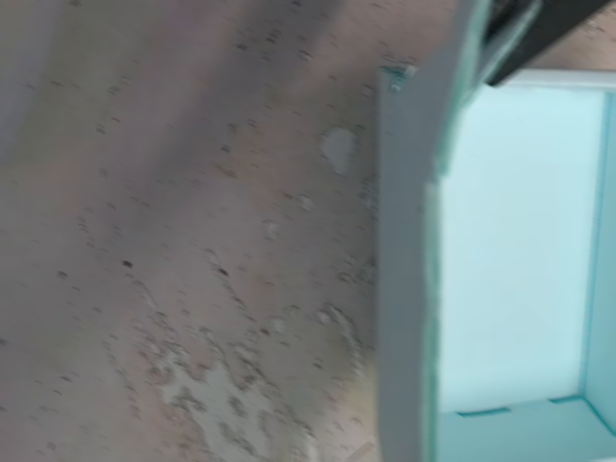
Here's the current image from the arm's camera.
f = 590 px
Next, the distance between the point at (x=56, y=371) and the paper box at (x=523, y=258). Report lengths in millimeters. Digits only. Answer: 275
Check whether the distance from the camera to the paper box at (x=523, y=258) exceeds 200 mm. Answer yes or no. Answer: Yes
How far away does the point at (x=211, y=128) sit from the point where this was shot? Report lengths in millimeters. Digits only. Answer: 326
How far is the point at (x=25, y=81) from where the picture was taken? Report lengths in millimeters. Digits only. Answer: 359
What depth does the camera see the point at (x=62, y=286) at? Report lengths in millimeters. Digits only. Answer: 372
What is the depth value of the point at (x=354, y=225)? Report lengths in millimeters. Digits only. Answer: 307
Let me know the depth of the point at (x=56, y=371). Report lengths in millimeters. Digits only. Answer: 383
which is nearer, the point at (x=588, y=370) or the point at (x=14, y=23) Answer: point at (x=588, y=370)
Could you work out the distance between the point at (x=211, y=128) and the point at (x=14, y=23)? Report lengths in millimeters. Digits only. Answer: 127
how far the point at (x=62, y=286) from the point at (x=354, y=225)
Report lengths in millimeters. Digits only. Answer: 175
